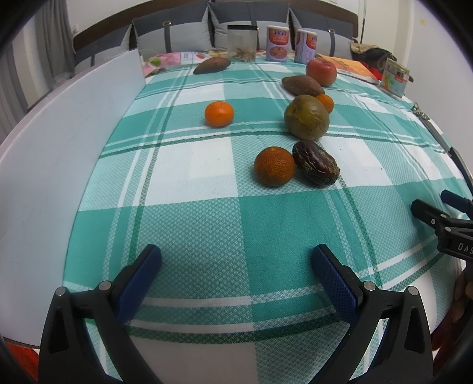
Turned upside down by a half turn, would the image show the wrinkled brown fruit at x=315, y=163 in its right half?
no
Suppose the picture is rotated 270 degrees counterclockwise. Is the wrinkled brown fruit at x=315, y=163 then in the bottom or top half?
bottom
